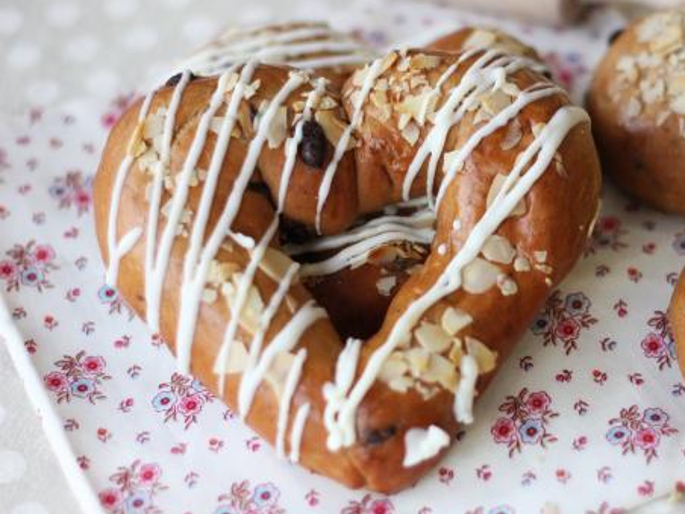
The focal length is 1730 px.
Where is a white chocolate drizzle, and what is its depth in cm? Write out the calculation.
Location: (452, 270)
Endpoints: (328, 446), (576, 106)
Apparent span = √((576 - 328)² + (446 - 106)²) = 421 px
Actual span ≈ 11.9 cm
Distance from the camera = focal length · actual span / apparent span = 1730 · 11.9 / 421 = 48.9 cm
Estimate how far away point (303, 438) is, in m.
0.469
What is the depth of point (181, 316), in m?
0.480
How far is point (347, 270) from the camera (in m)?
0.503
